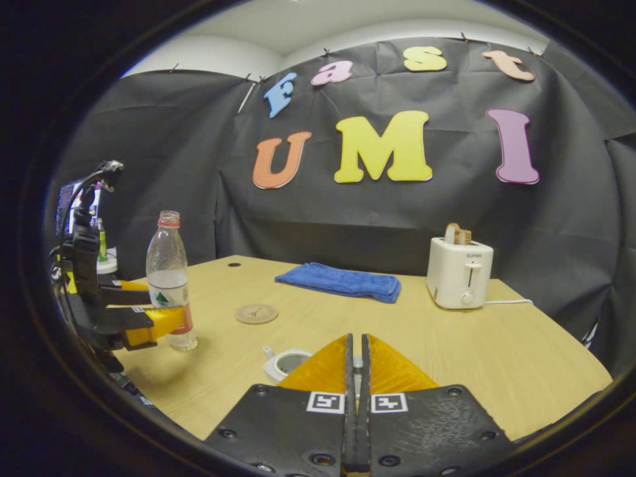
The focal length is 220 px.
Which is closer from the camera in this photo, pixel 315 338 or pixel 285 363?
pixel 285 363

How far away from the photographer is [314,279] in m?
0.595

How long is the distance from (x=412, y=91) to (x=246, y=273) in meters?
0.965

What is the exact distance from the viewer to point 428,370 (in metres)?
0.203

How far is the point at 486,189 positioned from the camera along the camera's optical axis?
0.450 metres

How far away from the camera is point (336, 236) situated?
74.7 centimetres

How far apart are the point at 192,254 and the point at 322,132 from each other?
0.898 m

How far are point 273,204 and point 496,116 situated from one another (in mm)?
914

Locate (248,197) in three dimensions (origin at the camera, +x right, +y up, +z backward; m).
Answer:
(-0.332, 0.218, -0.944)

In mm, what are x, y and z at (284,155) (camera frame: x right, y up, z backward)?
(-163, 413, -865)

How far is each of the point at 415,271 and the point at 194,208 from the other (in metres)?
1.062

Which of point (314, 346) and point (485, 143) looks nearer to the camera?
point (314, 346)

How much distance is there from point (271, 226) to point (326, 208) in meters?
0.267

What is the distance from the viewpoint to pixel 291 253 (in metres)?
0.851

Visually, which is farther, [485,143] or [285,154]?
[285,154]

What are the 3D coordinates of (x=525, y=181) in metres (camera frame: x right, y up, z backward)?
(0.566, 0.199, -0.353)

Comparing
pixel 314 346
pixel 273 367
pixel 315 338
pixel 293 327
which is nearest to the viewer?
pixel 273 367

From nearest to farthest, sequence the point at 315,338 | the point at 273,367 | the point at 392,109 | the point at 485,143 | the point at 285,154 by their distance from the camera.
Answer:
the point at 273,367, the point at 315,338, the point at 485,143, the point at 392,109, the point at 285,154

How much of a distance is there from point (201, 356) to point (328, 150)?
80.5 centimetres

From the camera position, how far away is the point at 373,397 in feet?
0.197

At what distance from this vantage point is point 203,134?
0.925 m

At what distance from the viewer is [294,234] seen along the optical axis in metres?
0.832

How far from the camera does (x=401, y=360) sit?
9.2 centimetres
